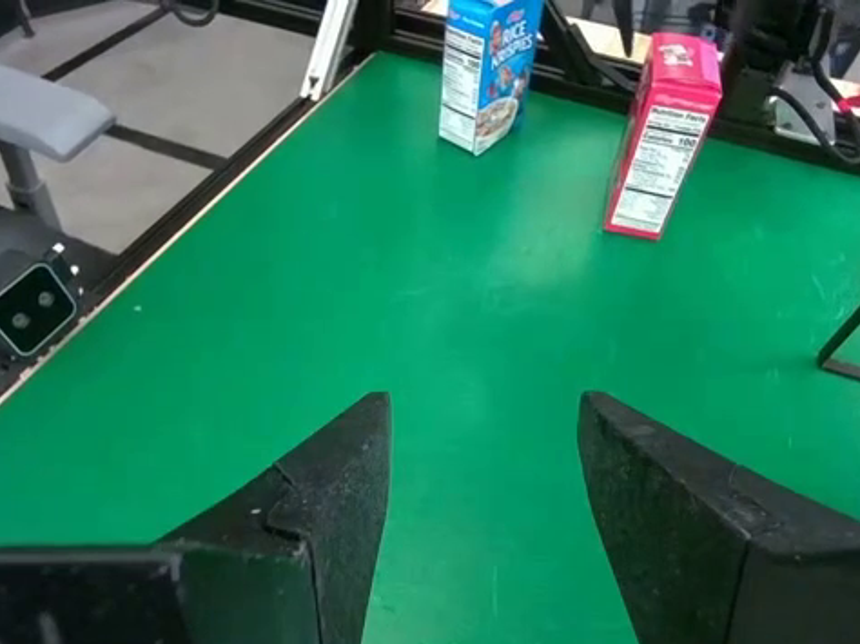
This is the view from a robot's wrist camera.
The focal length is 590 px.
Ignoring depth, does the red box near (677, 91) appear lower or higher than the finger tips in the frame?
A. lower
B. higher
B.
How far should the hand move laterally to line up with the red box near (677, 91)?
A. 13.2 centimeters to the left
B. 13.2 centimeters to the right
B.
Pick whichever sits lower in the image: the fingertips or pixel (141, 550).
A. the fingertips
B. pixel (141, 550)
B.
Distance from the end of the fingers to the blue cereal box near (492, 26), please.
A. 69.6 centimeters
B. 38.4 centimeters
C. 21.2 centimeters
B.
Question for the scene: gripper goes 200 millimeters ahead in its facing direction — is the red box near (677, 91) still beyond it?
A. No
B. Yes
B.
